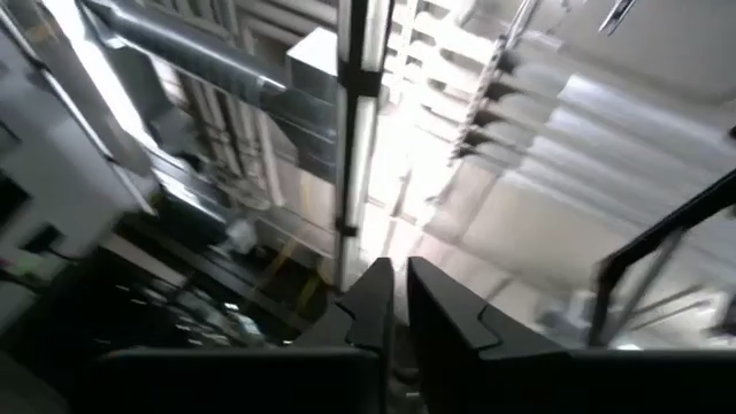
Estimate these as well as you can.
Check whether the distance from the camera to the point at (503, 146) exceeds 2 feet. Answer yes or no.
=> yes
Work out how far the point at (250, 228) is from the camera's viewpoint. Measure in feet.
=> 17.1 feet
depth of the point at (193, 29)
Measure in feet.
=> 7.9 feet
